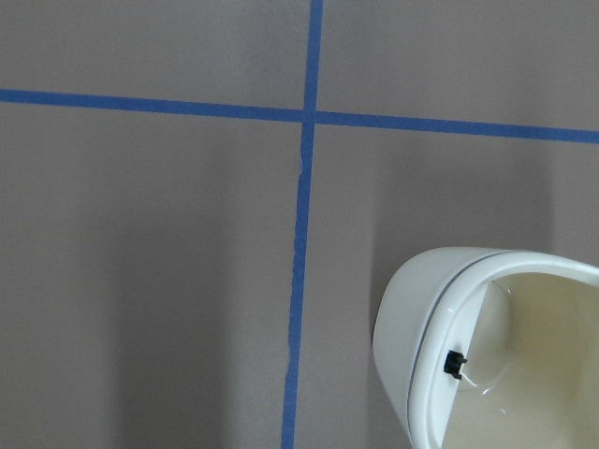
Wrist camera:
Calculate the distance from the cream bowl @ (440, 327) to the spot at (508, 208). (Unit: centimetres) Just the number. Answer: 18.7
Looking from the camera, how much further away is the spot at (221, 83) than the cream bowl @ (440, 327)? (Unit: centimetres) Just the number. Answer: 13.5
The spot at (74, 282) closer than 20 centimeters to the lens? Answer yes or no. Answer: no
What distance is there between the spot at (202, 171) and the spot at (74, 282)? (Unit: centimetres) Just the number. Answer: 13.3
